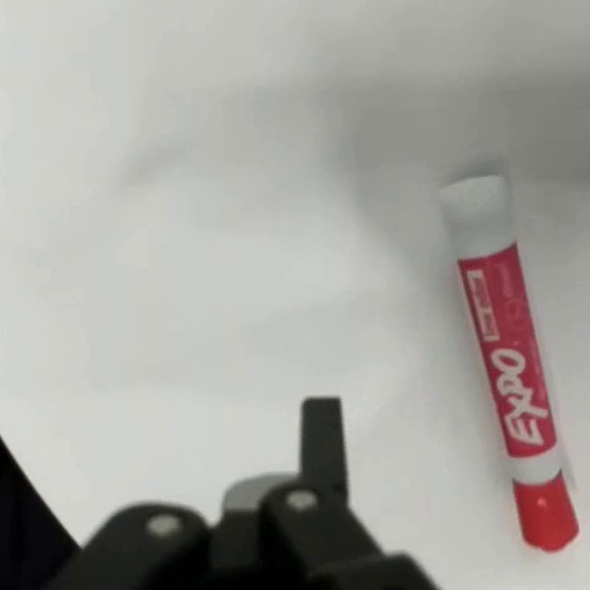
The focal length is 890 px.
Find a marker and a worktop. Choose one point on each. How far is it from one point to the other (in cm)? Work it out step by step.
Marker: at (508, 365), depth ≈ 28.9 cm
Worktop: at (109, 280), depth ≈ 34.2 cm
Difference across the image ≈ 14.5 cm
Depth difference = 34.2 - 28.9 = 5.3 cm
Total distance = sqrt(difference across the image^2 + depth difference^2) = sqrt(14.5^2 + 5.3^2) = 15.4 cm
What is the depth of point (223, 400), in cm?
34.5
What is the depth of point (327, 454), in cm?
14.0
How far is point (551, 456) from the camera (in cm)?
29.9
